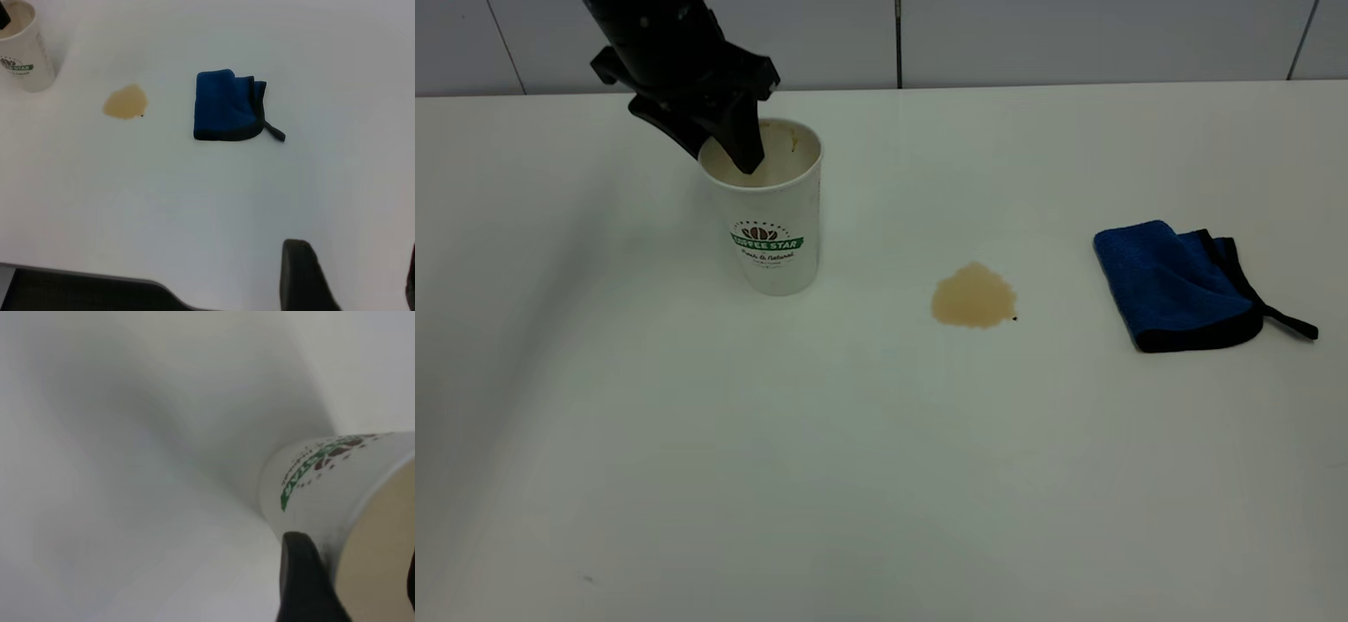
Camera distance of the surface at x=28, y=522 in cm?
I'd estimate 21.7 centimeters.
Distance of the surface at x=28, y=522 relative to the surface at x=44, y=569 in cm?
I get 2.9 centimeters.
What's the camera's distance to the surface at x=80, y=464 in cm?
Maybe 21.6 centimeters.
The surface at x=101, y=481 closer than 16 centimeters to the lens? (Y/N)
N.
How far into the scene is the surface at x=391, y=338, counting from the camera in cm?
It's 23.5 centimeters away.
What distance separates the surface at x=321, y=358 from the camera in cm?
I'd estimate 23.0 centimeters.
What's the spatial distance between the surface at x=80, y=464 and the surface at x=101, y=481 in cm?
It's about 1.5 centimeters.
